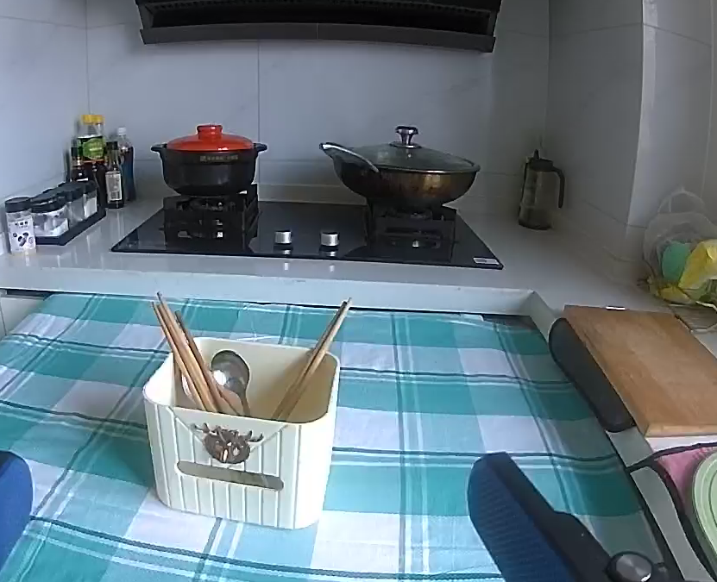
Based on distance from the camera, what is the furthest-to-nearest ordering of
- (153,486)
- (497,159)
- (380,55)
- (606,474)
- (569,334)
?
(497,159)
(380,55)
(569,334)
(606,474)
(153,486)

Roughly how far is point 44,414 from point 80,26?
3.649 ft

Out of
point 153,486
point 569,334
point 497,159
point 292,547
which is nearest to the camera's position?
point 292,547

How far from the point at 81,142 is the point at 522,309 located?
1084 mm

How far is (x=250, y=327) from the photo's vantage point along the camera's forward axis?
2.669 ft

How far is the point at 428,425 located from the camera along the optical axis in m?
0.622

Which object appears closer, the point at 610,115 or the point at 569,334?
the point at 569,334

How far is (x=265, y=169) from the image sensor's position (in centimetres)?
137.2

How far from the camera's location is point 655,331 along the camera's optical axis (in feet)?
2.381

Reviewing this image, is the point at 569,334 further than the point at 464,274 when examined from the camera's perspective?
No

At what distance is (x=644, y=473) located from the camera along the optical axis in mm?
491

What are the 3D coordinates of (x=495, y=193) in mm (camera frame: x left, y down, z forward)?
(-385, -264, 1418)

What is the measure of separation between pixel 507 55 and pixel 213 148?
826 mm

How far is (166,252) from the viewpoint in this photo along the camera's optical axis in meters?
0.956

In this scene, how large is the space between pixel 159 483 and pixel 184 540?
0.062 m

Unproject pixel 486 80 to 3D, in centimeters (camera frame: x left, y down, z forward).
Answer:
(-35.9, -55.1, 131.2)

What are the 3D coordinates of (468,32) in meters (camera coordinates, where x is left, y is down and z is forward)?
(-0.297, -0.632, 1.191)

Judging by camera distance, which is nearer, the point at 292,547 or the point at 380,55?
the point at 292,547

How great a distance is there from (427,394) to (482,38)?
934 mm

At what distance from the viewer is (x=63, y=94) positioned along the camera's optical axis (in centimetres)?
111.3

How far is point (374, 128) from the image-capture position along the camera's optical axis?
1349mm

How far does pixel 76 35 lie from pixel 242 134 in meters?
0.533

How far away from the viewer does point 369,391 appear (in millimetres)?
680
